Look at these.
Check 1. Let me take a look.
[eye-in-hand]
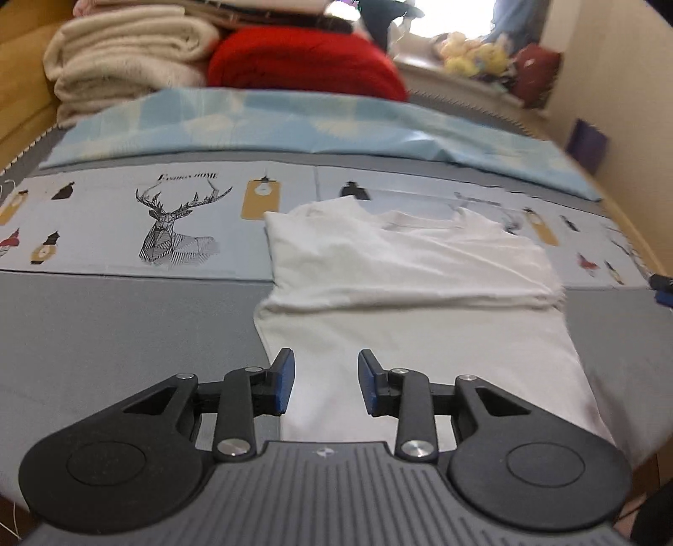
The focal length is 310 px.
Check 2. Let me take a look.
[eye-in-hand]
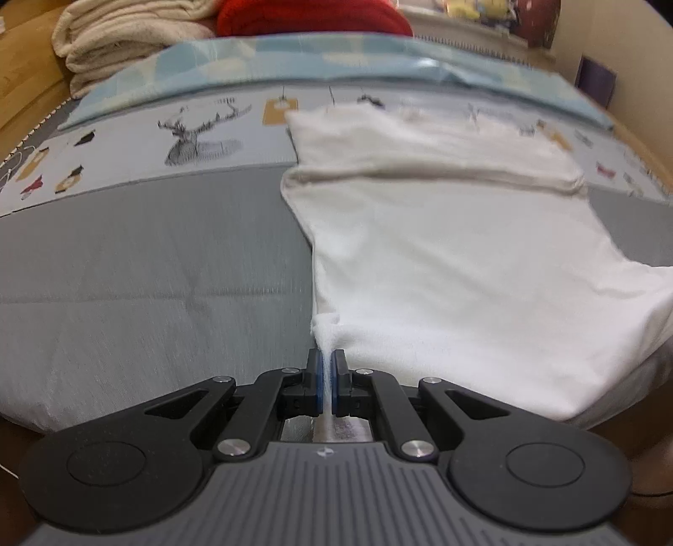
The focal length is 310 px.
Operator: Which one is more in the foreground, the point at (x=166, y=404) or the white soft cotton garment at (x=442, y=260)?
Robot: the point at (x=166, y=404)
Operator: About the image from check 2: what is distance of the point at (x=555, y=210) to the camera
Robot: 36.4 cm
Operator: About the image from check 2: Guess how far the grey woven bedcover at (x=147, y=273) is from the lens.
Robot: 28.8 cm
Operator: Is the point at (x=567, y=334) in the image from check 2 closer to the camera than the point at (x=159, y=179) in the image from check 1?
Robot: yes
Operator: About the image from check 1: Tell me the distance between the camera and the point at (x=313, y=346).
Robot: 35.0 cm
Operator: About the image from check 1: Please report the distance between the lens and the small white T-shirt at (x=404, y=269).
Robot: 41.6 cm
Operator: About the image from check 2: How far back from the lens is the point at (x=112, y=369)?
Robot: 22.4 cm
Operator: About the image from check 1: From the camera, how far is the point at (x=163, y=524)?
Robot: 3.5 cm
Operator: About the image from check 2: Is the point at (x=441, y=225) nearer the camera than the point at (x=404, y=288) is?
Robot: no
